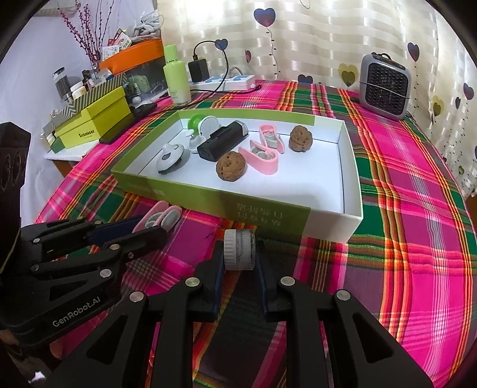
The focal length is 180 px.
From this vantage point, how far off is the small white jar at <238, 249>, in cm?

about 10.4 centimeters

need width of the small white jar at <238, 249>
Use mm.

about 19 millimeters

